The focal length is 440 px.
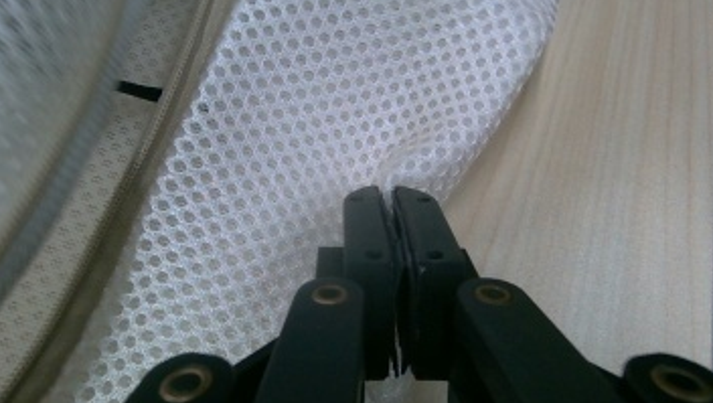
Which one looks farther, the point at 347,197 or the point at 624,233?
the point at 624,233

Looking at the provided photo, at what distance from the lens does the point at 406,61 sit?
12.4cm

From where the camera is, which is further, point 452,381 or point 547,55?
point 547,55

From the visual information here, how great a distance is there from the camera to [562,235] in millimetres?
121

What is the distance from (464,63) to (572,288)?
0.217 ft

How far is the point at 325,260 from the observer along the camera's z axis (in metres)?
0.084

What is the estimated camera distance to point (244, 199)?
11.0 centimetres

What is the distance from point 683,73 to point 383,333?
0.461 ft

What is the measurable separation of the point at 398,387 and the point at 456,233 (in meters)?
0.044

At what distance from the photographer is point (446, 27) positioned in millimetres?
121

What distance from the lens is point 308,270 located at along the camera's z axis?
0.100m

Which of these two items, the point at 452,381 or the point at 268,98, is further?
the point at 268,98

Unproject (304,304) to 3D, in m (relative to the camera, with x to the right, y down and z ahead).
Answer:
(-0.008, 0.015, 0.066)

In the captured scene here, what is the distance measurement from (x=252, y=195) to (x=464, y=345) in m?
0.066

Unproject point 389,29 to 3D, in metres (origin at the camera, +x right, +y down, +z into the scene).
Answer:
(0.009, -0.048, 0.123)

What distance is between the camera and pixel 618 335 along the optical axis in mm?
113

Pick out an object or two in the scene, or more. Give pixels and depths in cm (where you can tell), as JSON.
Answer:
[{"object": "zipper", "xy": [146, 156]}, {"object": "netting", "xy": [321, 124], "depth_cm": 11.9}]

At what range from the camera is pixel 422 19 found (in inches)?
4.89
